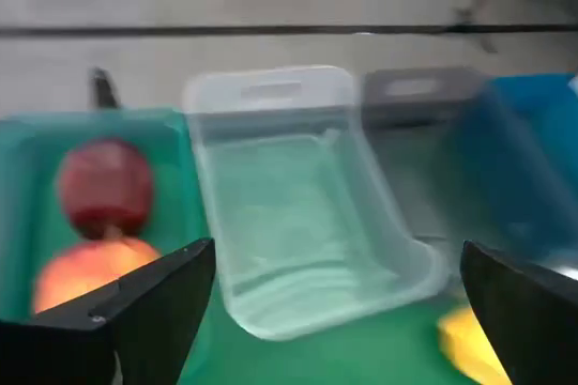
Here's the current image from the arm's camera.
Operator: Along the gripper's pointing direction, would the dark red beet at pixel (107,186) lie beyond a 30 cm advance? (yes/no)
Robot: no
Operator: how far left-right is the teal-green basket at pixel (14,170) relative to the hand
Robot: 22.1 cm to the left
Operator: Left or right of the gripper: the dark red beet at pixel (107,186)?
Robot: left
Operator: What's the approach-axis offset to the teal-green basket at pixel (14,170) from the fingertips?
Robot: roughly 15.0 cm
